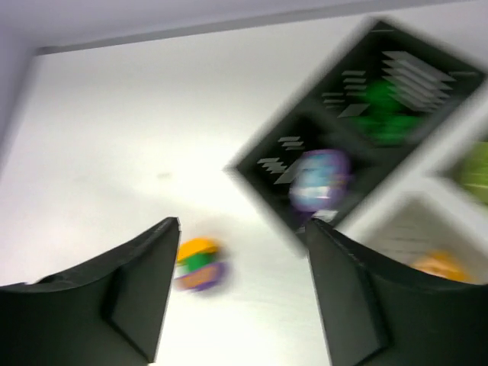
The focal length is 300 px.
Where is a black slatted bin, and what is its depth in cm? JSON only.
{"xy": [397, 85], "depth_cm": 29.0}
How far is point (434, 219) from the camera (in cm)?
21.5
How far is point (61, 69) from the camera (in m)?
0.67
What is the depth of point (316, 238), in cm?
12.9
